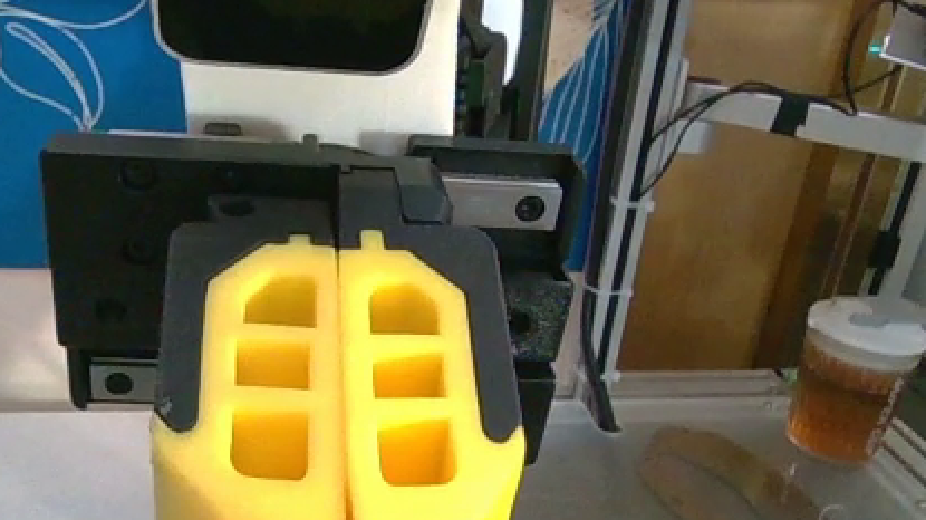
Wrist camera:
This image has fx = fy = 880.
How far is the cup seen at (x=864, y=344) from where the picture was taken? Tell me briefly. Depth: 70.6 centimeters.
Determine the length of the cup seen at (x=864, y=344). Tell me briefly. I'd guess 14.3 centimeters.
